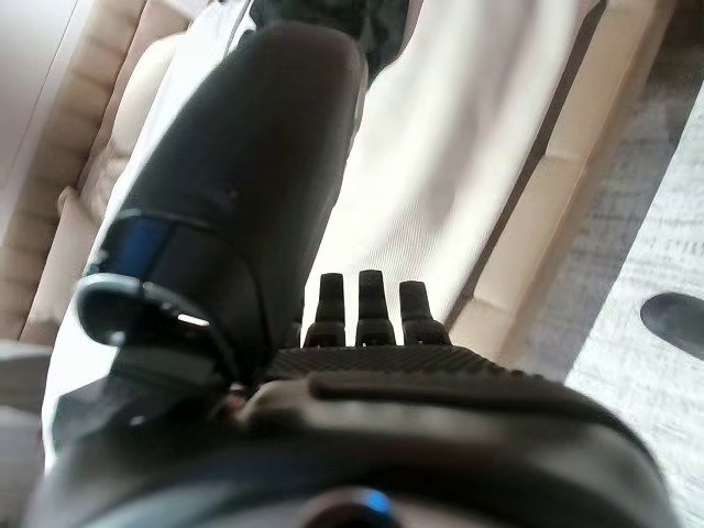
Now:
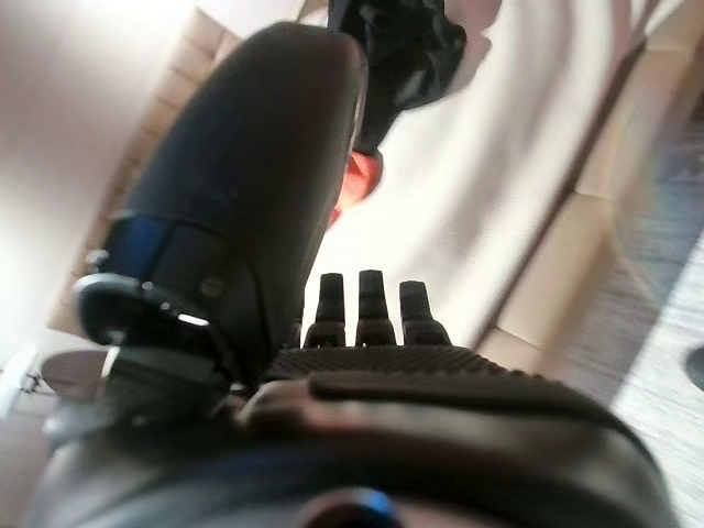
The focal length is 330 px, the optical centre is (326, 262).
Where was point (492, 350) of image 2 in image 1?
[466, 322]
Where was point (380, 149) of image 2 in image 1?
hidden
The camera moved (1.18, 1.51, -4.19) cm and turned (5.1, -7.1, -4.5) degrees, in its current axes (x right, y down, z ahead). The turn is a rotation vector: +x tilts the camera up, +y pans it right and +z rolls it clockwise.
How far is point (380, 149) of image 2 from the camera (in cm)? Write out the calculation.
In image 1: hidden, so can't triangulate
Depth ≈ 48.8 cm
